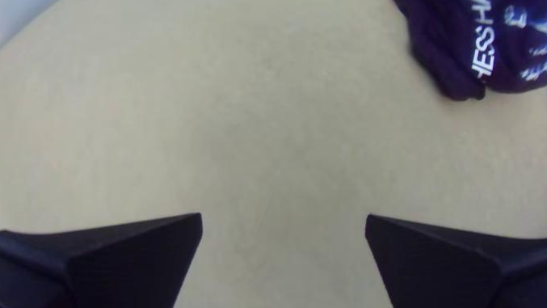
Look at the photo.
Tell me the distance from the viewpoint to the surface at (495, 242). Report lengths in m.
0.050
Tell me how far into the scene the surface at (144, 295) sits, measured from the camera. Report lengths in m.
0.066
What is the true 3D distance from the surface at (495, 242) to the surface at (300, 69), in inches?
10.6
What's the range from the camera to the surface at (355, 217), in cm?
25.7
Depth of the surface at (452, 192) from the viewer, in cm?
27.0
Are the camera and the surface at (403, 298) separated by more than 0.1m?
No
